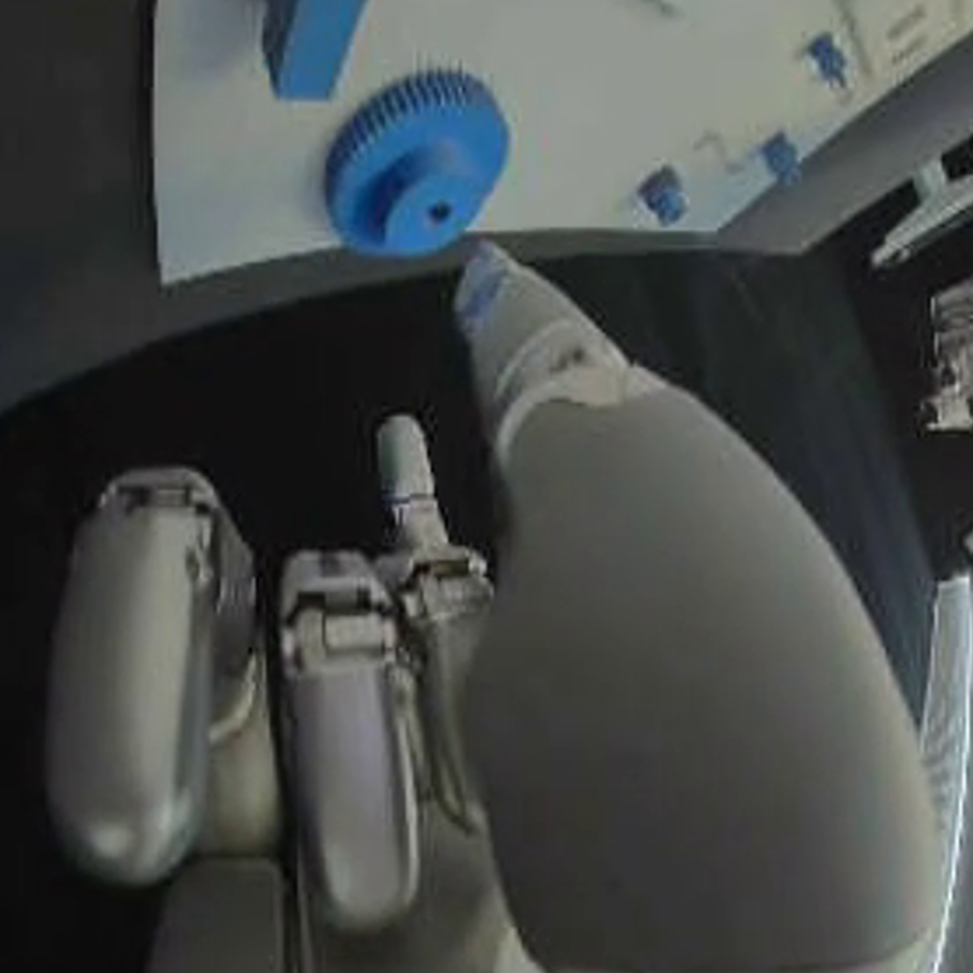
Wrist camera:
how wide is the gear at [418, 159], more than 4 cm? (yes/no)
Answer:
yes
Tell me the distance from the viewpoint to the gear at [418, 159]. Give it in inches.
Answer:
approx. 4.7 in
